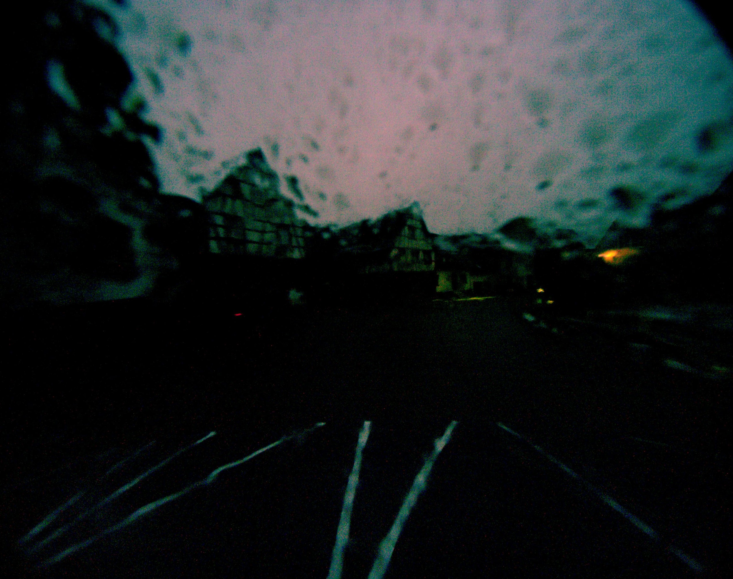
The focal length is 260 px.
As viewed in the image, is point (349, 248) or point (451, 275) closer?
point (349, 248)

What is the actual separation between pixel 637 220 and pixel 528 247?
77.3 ft

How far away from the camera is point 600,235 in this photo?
20.8 metres

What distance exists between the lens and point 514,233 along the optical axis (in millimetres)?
42986

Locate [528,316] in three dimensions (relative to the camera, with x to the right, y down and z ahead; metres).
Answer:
(8.42, 1.26, 13.48)

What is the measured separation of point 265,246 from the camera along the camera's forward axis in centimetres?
1739

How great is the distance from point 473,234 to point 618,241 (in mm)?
29524

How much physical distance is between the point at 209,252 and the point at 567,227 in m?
54.7

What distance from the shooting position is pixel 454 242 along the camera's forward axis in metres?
38.6

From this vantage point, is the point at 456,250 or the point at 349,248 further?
the point at 456,250

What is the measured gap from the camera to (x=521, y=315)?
47.7 ft

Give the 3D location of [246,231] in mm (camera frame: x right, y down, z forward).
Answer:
(-7825, -3916, 16605)

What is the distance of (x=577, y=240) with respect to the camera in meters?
40.7

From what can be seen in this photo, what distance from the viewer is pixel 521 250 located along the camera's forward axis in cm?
4191

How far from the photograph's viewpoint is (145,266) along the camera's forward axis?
9296mm

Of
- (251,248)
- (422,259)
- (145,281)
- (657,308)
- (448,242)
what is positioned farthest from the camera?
(448,242)

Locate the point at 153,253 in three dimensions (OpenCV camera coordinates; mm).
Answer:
(-8813, -1611, 10575)

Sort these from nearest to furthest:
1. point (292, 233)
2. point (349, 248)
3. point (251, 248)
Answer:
point (251, 248) < point (292, 233) < point (349, 248)

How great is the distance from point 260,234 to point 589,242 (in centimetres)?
5097

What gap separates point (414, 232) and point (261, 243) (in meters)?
13.7

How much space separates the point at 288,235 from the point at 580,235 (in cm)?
5003

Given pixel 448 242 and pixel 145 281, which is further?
pixel 448 242

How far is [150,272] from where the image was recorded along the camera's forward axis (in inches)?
407
